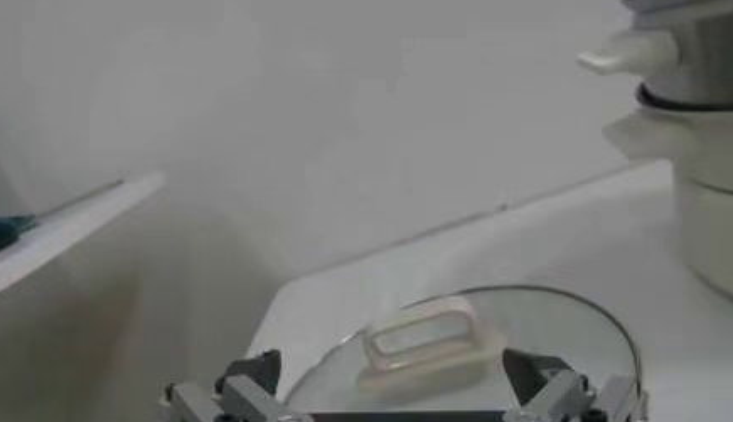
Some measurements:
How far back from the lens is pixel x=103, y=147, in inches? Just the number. 29.8
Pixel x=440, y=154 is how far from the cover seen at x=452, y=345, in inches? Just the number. 14.0
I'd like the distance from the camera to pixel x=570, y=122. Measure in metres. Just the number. 0.692
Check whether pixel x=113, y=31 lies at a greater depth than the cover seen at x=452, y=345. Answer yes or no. Yes
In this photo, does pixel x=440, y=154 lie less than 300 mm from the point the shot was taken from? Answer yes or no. No
